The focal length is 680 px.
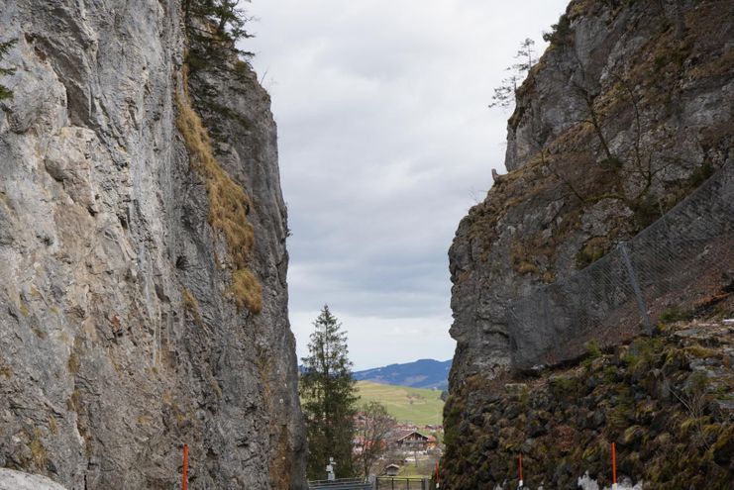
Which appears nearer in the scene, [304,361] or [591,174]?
[591,174]

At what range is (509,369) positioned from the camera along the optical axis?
2323 cm

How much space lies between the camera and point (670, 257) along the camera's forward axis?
14289mm

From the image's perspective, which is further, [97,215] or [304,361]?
[304,361]

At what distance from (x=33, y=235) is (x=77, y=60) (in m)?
4.56

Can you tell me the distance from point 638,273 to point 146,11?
13.8 metres

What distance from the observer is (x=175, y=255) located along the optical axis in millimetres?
18797

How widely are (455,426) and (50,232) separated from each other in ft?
55.1

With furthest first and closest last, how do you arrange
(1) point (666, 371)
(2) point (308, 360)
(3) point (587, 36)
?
(2) point (308, 360)
(3) point (587, 36)
(1) point (666, 371)

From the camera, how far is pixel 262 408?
2364 cm

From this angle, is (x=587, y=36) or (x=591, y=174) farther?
(x=587, y=36)

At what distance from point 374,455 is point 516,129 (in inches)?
1273

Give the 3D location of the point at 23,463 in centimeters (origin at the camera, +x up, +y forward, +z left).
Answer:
(-310, 964, 487)

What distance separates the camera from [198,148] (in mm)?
21922

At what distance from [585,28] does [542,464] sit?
20.9m

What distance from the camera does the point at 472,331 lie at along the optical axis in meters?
26.3

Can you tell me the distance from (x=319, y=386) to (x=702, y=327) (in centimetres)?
4470

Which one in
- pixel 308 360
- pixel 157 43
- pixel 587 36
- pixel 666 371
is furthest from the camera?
pixel 308 360

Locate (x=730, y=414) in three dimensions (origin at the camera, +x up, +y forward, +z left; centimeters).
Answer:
(-216, 866, -463)

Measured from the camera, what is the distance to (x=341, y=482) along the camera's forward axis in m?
41.3

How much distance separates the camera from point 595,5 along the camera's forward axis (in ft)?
95.2

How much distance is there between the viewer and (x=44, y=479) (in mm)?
8906

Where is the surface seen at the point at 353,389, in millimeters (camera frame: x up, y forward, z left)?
(-11434, 53781, 1096)
